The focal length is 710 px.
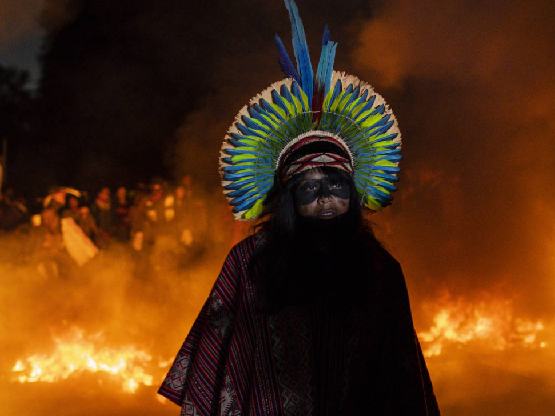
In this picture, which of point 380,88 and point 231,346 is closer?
point 231,346

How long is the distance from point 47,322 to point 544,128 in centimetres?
606

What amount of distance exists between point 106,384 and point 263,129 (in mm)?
3961

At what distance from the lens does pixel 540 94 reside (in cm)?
848

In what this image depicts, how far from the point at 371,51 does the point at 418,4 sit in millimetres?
697

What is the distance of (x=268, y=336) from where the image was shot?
2.23 meters

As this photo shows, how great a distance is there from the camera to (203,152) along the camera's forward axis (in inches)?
352

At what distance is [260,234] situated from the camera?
96.0 inches

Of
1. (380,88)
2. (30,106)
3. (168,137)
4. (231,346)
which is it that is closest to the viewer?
(231,346)

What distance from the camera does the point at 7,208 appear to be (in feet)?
30.6

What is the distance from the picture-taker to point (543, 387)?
5.42 meters

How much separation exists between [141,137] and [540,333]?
23.5 ft

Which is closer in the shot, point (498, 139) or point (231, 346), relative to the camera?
point (231, 346)

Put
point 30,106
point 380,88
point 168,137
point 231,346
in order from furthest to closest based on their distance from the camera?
point 30,106 > point 168,137 > point 380,88 > point 231,346

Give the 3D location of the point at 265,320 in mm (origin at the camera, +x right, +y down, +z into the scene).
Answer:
(-36, 354, 2247)

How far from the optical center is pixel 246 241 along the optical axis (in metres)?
2.42

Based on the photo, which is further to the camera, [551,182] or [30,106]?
[30,106]

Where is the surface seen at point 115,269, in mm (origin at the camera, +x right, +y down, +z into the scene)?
(-1655, 631, 7414)

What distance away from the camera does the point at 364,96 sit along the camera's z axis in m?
2.60

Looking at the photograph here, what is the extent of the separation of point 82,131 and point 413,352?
10955 mm

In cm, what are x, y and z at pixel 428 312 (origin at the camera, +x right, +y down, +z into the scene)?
(158, 109, 733)

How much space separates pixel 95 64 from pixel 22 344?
6.55m

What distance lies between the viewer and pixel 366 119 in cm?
261
